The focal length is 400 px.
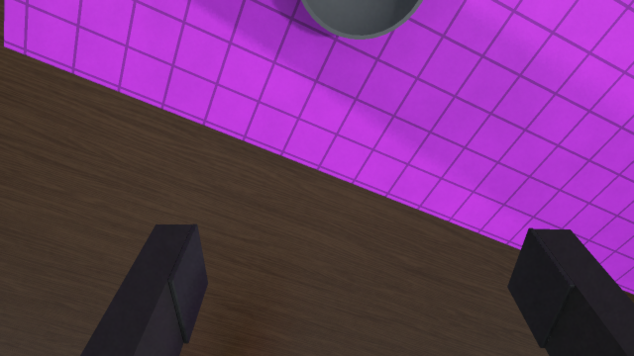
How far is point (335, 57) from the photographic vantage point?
33.0 centimetres

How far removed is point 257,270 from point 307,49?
1.371m

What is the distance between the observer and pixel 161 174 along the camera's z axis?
1.341m

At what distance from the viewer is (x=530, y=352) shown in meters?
1.863

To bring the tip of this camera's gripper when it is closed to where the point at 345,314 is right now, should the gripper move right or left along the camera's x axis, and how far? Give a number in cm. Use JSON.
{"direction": "right", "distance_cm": 11.4}

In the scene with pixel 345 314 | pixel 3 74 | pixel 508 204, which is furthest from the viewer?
pixel 345 314

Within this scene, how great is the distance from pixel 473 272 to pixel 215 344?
47.72 inches

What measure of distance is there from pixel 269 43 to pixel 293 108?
2.36 inches

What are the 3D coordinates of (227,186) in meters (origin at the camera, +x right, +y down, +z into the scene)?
(-0.308, 0.029, 1.363)

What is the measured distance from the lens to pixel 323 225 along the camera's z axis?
4.771 feet

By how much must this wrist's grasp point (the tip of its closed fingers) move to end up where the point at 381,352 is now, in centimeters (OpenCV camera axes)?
(29.9, 81.3, 179.4)

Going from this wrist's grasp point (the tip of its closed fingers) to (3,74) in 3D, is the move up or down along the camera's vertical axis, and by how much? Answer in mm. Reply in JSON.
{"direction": "up", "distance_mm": 320}

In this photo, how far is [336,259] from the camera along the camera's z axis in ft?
5.080

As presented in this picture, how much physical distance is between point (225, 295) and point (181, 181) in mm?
586

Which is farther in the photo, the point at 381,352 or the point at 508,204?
the point at 381,352

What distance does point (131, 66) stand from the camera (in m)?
0.337

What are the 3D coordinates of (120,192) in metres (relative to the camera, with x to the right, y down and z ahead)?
(-0.688, 0.050, 1.386)

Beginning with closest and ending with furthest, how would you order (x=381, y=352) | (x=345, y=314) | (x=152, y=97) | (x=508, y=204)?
(x=152, y=97) < (x=508, y=204) < (x=345, y=314) < (x=381, y=352)

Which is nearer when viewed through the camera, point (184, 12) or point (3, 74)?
point (184, 12)

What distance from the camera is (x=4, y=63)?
1.138 metres

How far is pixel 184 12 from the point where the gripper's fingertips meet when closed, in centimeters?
29.0

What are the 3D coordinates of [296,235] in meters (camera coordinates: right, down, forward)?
(-0.076, 0.217, 1.483)

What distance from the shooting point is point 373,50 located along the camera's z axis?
326mm

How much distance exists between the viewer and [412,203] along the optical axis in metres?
0.412

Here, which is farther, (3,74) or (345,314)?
(345,314)

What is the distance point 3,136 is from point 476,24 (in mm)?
1483

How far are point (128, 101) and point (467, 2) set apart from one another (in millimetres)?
1128
